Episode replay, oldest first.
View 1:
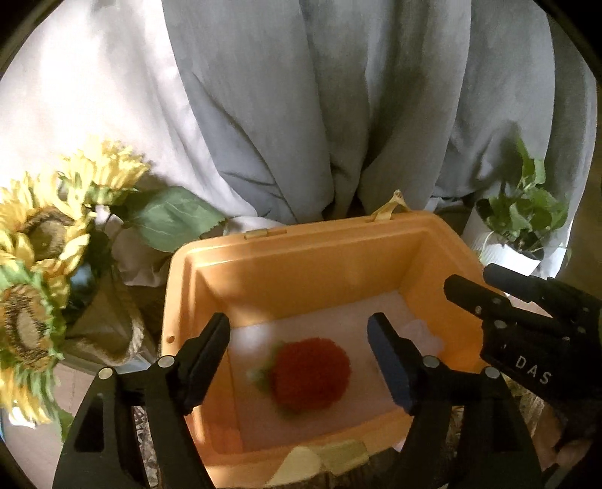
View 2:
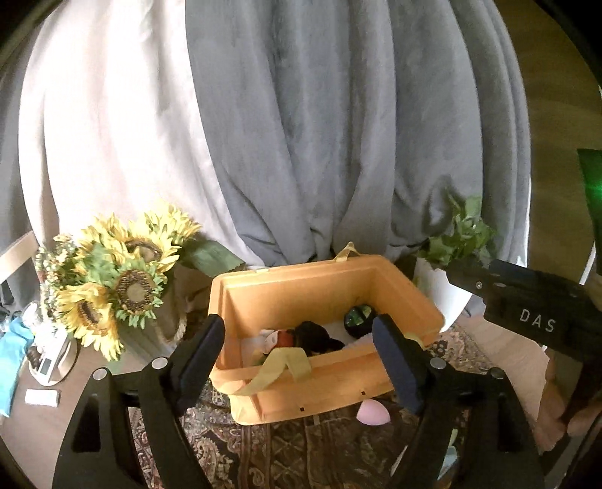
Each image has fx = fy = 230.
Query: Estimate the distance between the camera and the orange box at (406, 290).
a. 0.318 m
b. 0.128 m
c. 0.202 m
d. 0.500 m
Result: a. 0.318 m
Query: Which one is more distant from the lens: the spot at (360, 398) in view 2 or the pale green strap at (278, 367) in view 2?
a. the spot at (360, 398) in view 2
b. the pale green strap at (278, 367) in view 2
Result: a. the spot at (360, 398) in view 2
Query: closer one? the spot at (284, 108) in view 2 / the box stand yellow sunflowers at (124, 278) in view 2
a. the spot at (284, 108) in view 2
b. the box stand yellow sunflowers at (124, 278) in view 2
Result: b. the box stand yellow sunflowers at (124, 278) in view 2
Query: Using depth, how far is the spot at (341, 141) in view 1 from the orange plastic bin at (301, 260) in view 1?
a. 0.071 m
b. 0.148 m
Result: b. 0.148 m
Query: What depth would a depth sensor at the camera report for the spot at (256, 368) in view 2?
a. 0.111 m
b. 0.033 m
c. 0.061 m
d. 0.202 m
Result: d. 0.202 m
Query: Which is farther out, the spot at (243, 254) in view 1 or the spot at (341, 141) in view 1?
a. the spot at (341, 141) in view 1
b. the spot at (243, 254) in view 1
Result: a. the spot at (341, 141) in view 1
